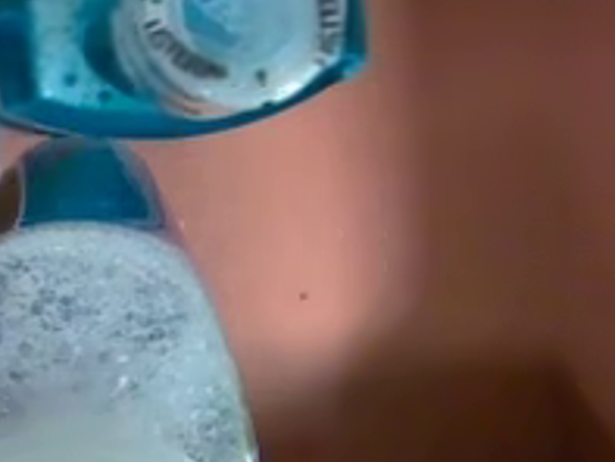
Q1. Judging by depth only, is pixel [29, 285] nearer to the viewer than pixel [14, 32]? Reply YES or NO.
A1. YES

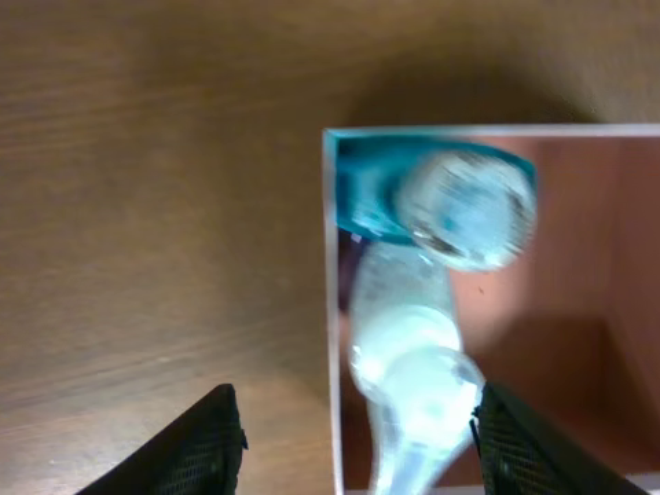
Q2. Judging by depth only, is pixel [616, 234] nearer to the viewer than pixel [426, 321]? Reply YES or NO.
A2. NO

